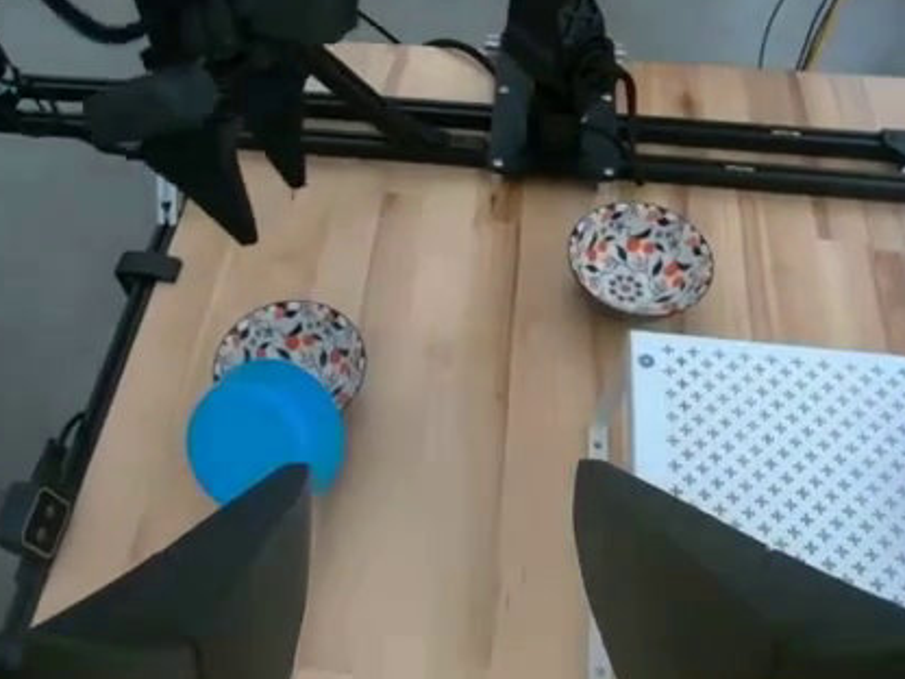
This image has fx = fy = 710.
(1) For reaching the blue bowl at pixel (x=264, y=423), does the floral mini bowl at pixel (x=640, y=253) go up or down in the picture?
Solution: Down.
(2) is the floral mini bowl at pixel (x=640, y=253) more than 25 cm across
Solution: No.
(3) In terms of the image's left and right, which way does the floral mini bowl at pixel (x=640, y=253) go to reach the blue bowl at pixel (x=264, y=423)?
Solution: Left.
